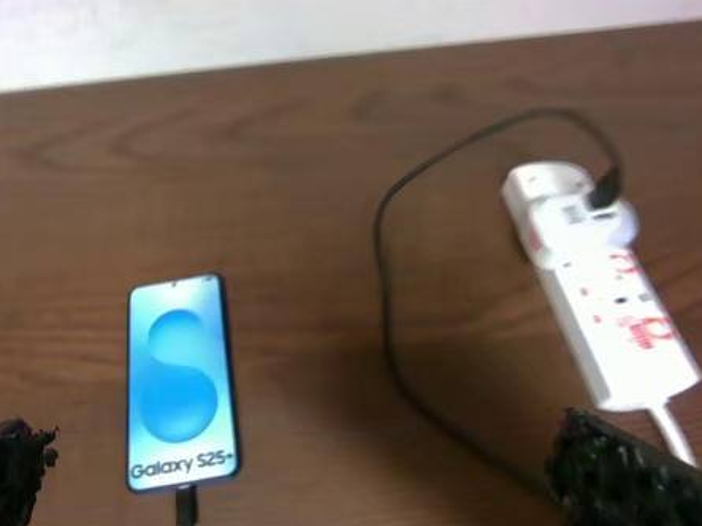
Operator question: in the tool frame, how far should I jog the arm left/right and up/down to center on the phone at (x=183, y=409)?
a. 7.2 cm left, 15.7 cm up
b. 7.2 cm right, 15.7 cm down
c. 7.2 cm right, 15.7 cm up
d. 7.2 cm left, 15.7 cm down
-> d
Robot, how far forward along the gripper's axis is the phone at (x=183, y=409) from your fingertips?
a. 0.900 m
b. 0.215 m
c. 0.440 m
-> b
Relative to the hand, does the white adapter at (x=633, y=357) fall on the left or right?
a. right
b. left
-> a
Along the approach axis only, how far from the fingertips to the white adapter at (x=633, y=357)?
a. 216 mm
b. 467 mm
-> a
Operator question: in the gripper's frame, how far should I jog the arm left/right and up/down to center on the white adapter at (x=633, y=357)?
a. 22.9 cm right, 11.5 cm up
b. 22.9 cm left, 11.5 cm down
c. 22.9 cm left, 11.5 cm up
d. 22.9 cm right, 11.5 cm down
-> d
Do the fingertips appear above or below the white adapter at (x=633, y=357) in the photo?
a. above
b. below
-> b
